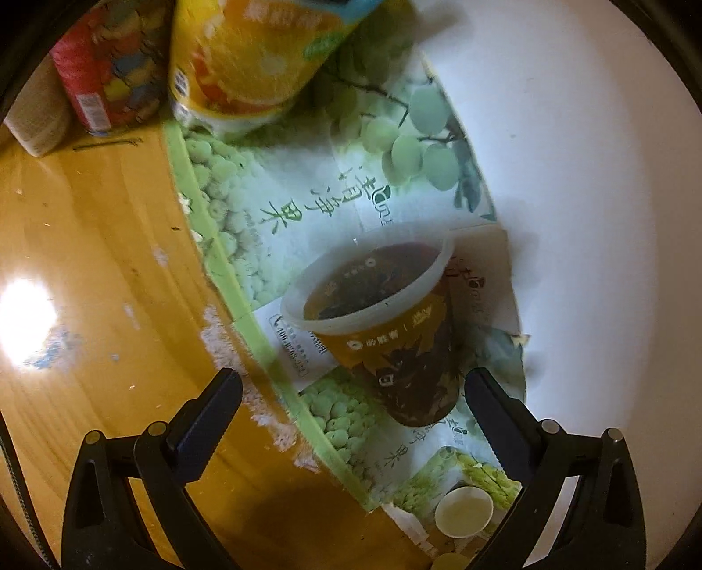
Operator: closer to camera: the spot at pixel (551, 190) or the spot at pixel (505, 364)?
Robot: spot at pixel (551, 190)
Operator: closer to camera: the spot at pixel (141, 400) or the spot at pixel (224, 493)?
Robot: spot at pixel (141, 400)
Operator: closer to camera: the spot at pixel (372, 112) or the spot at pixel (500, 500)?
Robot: spot at pixel (372, 112)
